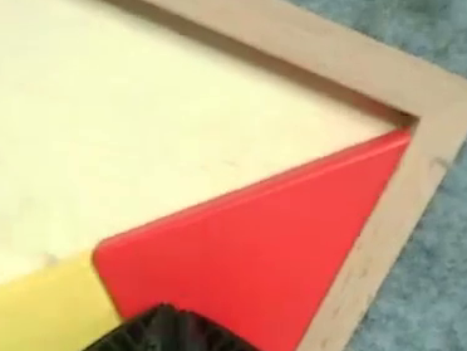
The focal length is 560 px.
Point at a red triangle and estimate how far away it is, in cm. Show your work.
Pixel: (251, 259)
Endpoints: (247, 187), (302, 333)
Span in pixels = sqrt((302 - 247)^2 + (333 - 187)^2) = 156 px
Real span ≈ 3.4 cm
Distance from the camera = focal length * real span / span in pixels = 560 * 3.4 / 156 = 12.2 cm
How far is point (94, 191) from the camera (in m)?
0.121
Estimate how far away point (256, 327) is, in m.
0.121
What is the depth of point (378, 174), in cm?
11.0
